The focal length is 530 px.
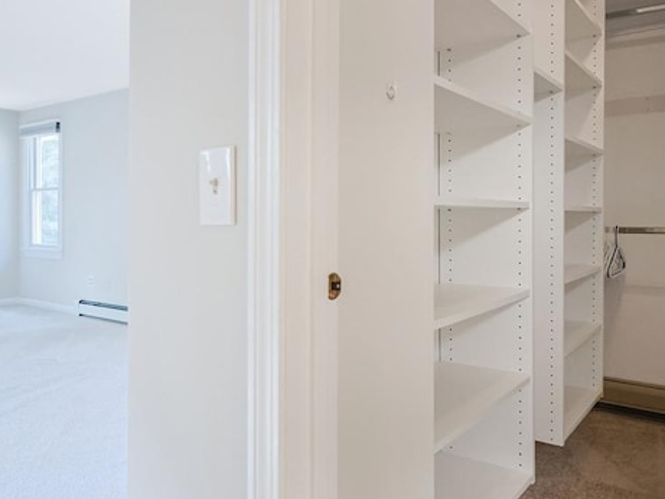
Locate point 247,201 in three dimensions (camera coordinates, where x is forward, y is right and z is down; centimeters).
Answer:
(80, -13, -7)

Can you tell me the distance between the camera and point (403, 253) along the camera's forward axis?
3.48 feet

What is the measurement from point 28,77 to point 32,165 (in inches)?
68.7

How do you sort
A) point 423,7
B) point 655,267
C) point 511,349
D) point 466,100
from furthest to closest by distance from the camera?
1. point 655,267
2. point 511,349
3. point 466,100
4. point 423,7

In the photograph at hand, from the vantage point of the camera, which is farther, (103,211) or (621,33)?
(103,211)

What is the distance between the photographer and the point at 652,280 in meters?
2.67

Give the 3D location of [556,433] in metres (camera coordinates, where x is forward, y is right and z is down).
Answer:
(2.03, 0.86, 0.71)

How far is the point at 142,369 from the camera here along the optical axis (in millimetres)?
997

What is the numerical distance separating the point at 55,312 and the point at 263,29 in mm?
5930

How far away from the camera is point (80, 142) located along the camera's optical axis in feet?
18.5

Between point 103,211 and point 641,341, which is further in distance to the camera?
point 103,211

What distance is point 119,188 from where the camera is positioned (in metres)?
5.28

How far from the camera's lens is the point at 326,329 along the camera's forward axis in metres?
0.84

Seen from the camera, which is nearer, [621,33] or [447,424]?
[447,424]

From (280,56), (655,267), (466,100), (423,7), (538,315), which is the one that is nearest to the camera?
(280,56)

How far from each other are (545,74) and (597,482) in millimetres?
1474

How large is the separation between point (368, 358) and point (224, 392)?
313mm

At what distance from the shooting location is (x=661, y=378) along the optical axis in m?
2.67

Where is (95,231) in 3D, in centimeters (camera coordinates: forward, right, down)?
(551, -237, -19)

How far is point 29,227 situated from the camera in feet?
21.0

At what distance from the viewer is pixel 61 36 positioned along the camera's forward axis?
3796 mm

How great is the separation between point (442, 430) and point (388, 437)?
0.82 feet

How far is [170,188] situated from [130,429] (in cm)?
45
